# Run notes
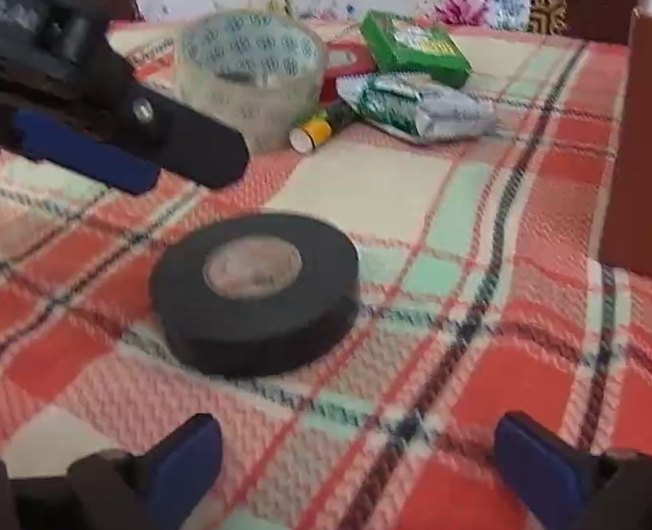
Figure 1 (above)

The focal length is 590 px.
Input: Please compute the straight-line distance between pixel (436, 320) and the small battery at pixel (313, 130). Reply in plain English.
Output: Somewhere around 0.143 metres.
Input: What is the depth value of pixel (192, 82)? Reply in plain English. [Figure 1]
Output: 0.282 metres.
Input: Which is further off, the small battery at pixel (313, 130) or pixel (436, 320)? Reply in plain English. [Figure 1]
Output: My answer is the small battery at pixel (313, 130).
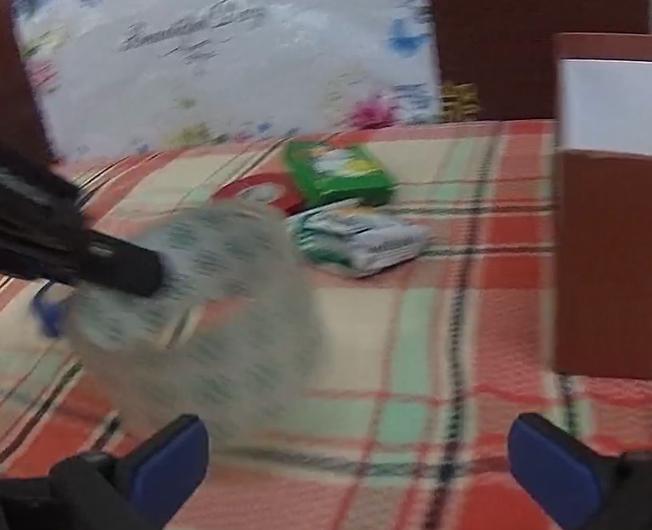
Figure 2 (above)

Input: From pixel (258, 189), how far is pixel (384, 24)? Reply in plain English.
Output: Estimated: 0.201 metres.
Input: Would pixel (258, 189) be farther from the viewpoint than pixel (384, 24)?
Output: No
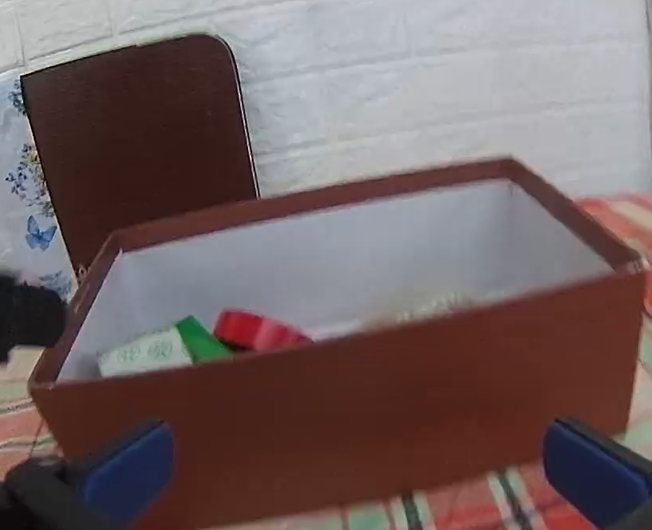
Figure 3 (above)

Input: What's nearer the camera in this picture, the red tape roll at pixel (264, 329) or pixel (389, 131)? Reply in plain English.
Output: Should be the red tape roll at pixel (264, 329).
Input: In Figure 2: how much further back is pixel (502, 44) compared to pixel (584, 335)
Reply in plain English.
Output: I'd say 0.251 metres.
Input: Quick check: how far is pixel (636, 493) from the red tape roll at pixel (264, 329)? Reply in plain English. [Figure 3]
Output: They're about 0.242 metres apart.
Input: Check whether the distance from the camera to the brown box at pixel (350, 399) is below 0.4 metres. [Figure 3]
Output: Yes
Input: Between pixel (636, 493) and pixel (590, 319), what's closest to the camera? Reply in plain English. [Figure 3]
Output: Pixel (636, 493), it seems.
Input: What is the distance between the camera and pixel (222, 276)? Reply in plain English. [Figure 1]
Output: 0.192 metres or so.
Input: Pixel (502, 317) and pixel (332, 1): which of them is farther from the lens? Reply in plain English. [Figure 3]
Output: Pixel (332, 1) is the more distant one.
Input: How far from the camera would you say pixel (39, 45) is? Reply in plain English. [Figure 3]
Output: It's 0.485 metres away.
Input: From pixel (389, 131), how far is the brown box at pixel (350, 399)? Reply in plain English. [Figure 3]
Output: About 0.384 metres, straight-line.
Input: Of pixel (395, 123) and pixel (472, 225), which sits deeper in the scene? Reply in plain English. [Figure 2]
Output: Pixel (395, 123).
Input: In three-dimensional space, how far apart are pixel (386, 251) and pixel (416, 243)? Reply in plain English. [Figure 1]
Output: That's roughly 0.013 metres.
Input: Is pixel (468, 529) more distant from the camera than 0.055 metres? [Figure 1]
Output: Yes
